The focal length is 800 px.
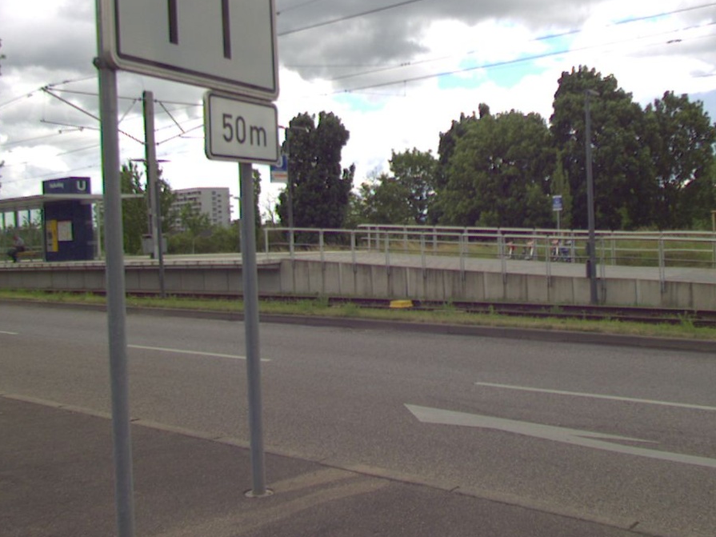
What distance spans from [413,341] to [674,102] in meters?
41.0

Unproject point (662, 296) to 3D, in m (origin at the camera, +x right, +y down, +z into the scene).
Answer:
(6.55, 0.59, 16.92)

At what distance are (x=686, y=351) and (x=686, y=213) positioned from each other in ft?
131

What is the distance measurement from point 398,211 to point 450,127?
450 inches

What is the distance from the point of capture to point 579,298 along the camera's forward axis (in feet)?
59.5

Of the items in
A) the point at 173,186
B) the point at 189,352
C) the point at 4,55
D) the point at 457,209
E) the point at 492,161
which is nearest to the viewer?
the point at 189,352

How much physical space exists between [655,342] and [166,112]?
2558 cm

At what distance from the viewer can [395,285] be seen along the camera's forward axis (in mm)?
21526

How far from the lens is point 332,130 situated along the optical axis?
5721 centimetres

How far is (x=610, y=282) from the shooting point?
17621 millimetres

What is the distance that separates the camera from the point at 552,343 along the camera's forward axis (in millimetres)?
10981

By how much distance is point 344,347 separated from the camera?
1124 centimetres

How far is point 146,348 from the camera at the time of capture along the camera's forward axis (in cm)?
1181

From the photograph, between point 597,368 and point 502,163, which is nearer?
point 597,368

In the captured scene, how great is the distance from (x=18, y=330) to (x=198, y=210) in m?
36.9

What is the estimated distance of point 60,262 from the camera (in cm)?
3553

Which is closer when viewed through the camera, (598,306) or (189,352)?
(189,352)

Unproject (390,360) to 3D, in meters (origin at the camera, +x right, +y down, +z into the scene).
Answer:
(0.41, 1.10, 9.85)

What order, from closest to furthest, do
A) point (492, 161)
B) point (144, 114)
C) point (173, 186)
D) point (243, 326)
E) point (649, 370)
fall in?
1. point (649, 370)
2. point (243, 326)
3. point (144, 114)
4. point (492, 161)
5. point (173, 186)

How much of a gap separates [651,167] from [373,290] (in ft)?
84.6

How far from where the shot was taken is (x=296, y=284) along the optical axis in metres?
23.9

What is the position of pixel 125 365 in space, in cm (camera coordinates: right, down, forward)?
(-292, 118, 1028)
